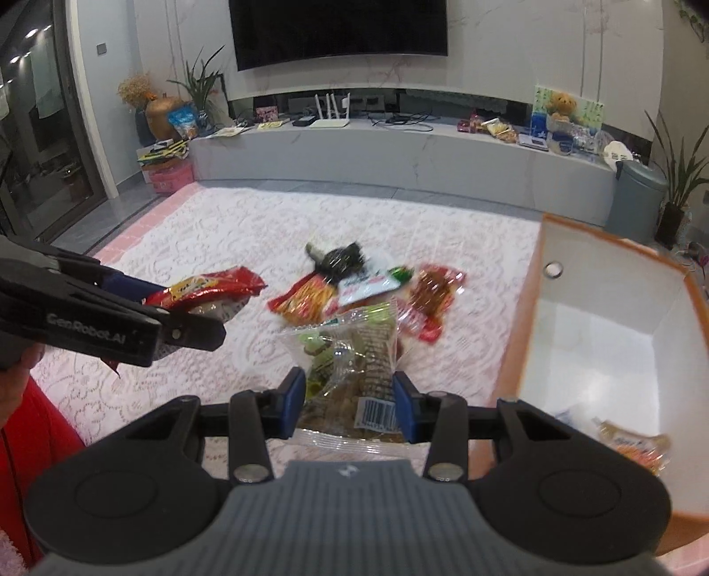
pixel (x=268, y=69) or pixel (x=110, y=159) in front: Pixel (x=268, y=69).
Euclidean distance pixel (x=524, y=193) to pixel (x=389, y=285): 1.35 metres.
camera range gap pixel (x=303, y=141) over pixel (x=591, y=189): 0.40 metres.
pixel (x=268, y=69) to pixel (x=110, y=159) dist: 1.48 metres.
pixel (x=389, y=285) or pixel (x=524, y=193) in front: Pixel (x=389, y=285).
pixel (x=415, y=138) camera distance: 1.37 metres.
